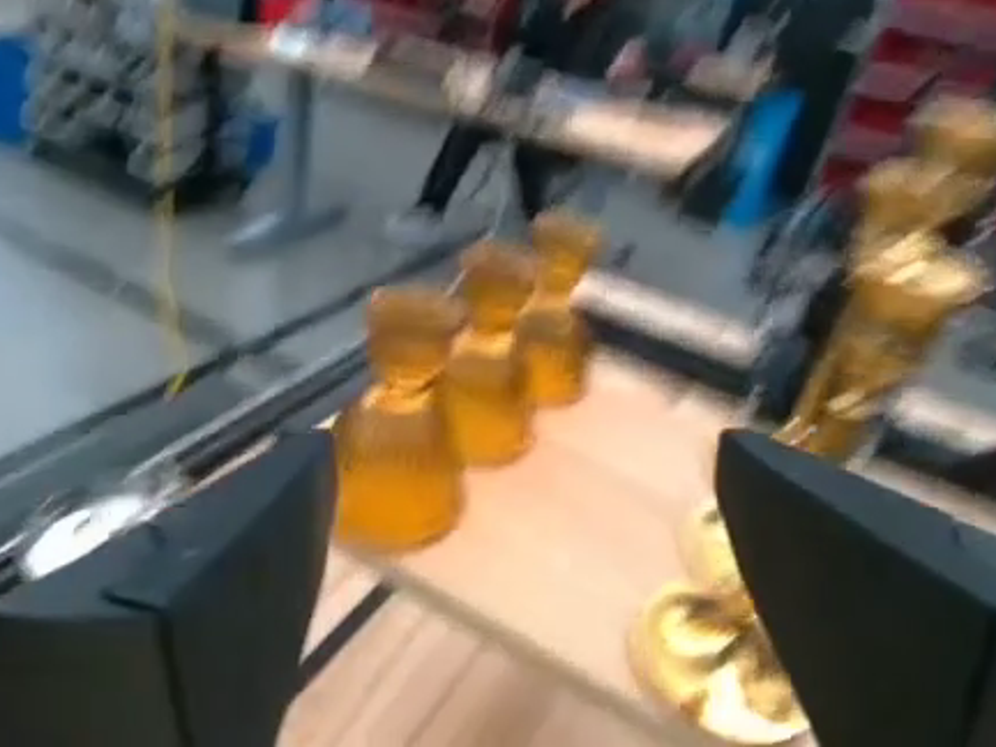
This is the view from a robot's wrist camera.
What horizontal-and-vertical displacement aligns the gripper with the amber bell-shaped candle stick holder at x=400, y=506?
Left: 3.6cm, then down: 10.4cm.
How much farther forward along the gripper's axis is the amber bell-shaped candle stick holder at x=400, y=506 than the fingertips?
15.4cm.
